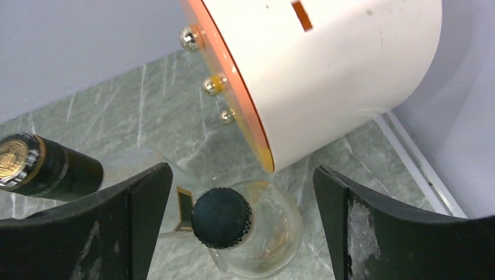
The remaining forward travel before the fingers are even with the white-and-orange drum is 7.1 cm.
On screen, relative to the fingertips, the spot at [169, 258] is lower.
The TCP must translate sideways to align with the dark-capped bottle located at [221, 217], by 0.8 cm to the left.
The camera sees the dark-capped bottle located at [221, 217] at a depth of 11.8 cm.
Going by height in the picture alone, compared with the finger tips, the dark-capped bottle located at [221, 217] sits lower.
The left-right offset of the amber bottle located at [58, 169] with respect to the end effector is 9.2 cm to the left.
